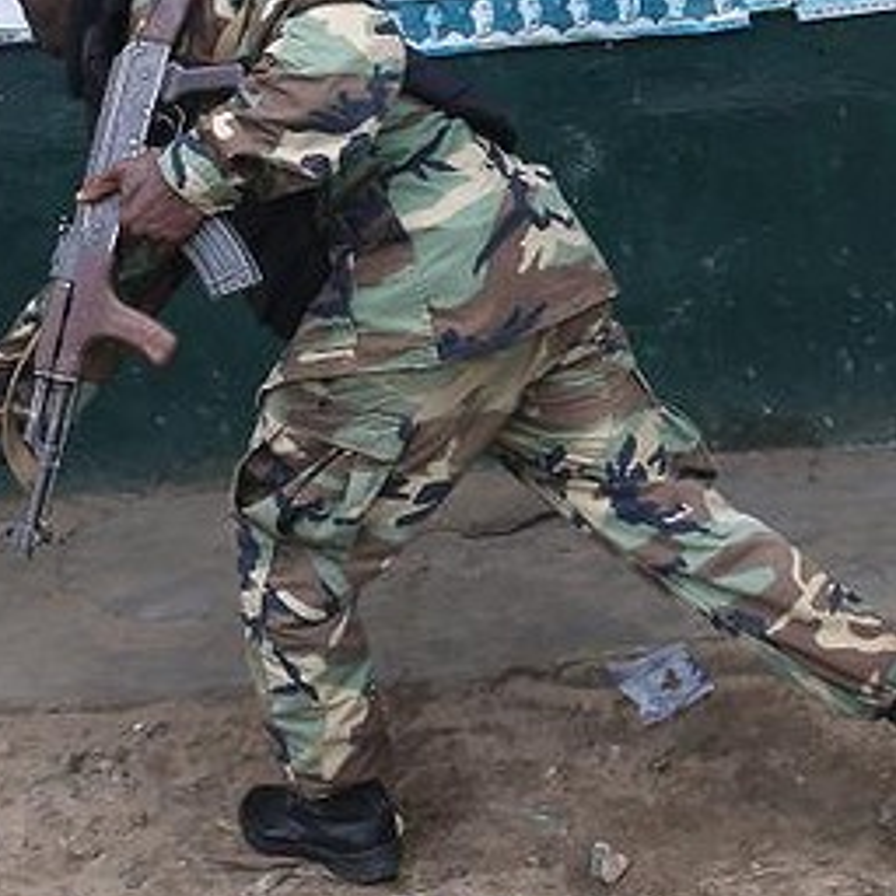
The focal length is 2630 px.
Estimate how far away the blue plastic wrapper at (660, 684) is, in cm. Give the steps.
Edge pixels: (625, 700), (696, 659)
Physical span: about 13.4 cm
Span in the image = sqrt((696 - 625)^2 + (700 - 659)^2) = 82 px
Depth = focal length * physical span / span in the image = 2630 * 13.4 / 82 = 429.8 cm
